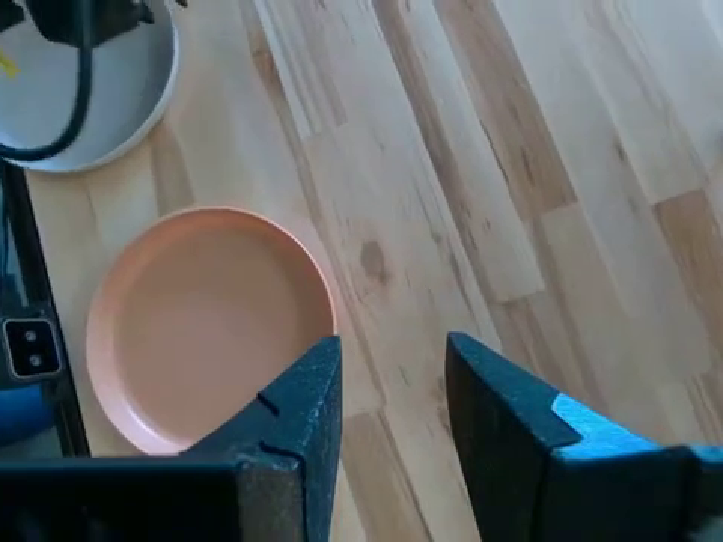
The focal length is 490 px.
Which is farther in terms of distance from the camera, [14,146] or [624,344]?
[14,146]

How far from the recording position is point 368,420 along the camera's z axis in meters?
0.349

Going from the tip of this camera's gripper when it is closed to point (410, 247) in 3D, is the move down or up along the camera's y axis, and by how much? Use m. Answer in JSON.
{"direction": "up", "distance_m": 0.036}

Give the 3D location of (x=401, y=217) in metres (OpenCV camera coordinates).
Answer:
(0.029, -0.040, 0.365)

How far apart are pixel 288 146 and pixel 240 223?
0.237ft

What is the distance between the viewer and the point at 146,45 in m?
0.402

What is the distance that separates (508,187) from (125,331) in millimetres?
309

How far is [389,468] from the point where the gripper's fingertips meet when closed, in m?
0.264

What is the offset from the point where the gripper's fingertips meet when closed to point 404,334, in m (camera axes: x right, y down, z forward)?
(0.023, 0.027, 0.245)

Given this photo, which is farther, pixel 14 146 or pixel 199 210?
pixel 14 146

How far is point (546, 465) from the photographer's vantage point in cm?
6.1

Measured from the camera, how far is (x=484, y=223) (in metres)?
0.359

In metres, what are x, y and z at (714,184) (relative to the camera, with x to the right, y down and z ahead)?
(0.249, -0.061, 0.348)

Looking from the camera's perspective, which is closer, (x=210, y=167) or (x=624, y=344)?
(x=624, y=344)

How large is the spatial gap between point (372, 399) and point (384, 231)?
0.123 meters

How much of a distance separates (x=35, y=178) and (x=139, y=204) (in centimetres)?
9.8

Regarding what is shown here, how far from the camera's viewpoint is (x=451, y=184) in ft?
1.196

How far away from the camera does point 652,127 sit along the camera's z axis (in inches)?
14.03

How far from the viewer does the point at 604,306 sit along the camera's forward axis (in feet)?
1.129

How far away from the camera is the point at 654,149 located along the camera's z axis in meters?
0.354

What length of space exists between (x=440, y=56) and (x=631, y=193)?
6.85 inches

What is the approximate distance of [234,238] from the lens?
369 millimetres

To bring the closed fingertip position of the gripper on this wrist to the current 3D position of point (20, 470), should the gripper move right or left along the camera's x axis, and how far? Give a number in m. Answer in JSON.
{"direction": "left", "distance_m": 0.032}

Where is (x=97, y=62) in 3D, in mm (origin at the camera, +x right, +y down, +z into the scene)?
(-225, -177, 406)

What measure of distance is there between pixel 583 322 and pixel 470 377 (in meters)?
0.294
